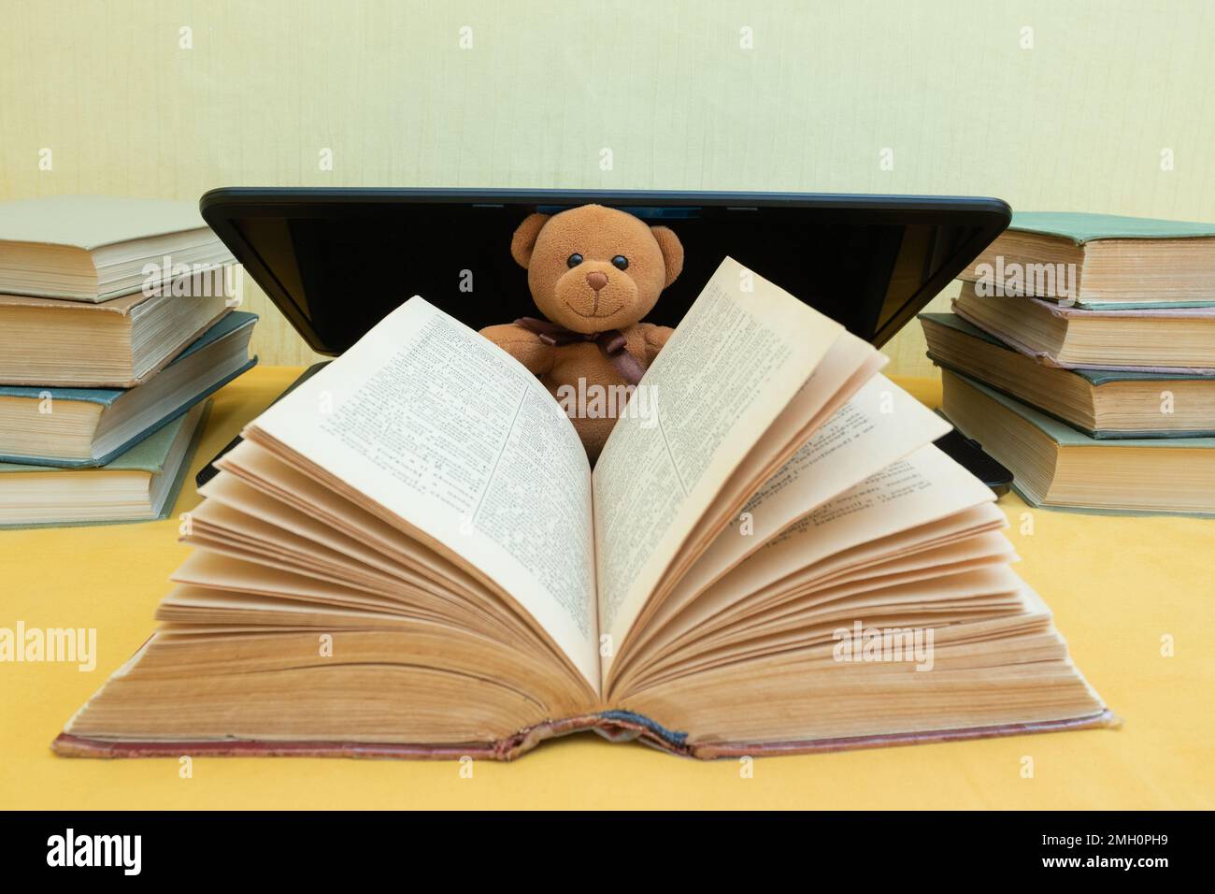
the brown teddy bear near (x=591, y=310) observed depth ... 65.0 cm
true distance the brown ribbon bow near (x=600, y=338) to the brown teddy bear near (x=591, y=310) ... 3.2 cm
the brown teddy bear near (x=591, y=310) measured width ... 8.8 cm
